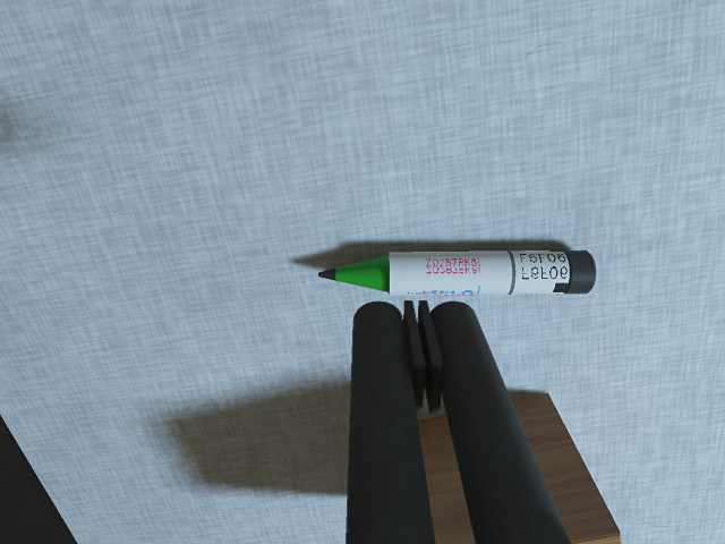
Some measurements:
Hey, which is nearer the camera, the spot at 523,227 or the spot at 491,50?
the spot at 491,50
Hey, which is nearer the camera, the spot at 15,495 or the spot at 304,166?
the spot at 304,166
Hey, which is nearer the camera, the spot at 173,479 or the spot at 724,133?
the spot at 724,133
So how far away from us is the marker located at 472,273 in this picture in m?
~0.173 metres
